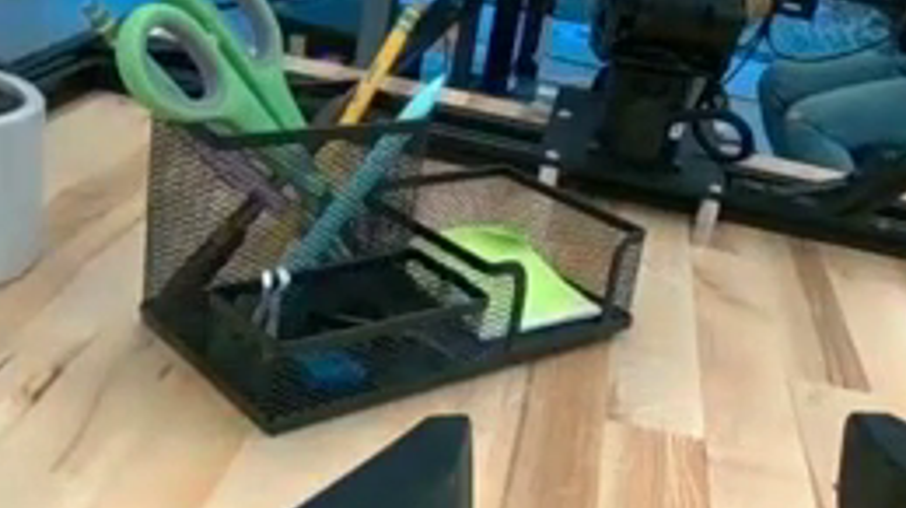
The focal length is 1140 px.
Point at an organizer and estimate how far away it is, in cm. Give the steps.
Pixel: (477, 278)
Edges: (145, 276), (634, 276)
Span in the image = 634 - 145 = 489 px
True span ≈ 23.0 cm
Distance = focal length · true span / span in the image = 1140 · 23.0 / 489 = 53.6 cm
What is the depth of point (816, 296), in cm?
67.4
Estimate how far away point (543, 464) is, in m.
0.447
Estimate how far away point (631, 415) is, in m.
0.498
